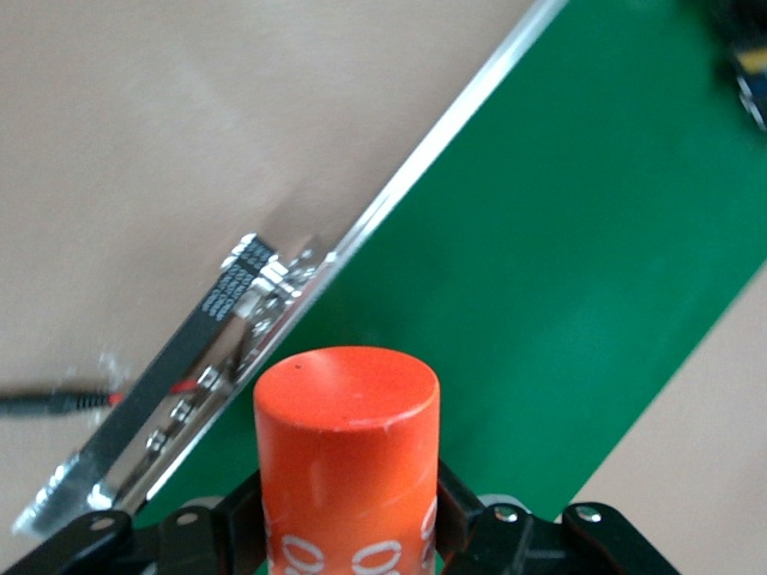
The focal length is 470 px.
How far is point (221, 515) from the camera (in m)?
0.11
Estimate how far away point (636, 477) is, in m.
0.31
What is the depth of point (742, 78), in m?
0.18
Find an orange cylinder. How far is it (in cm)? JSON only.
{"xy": [348, 416], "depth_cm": 9.7}
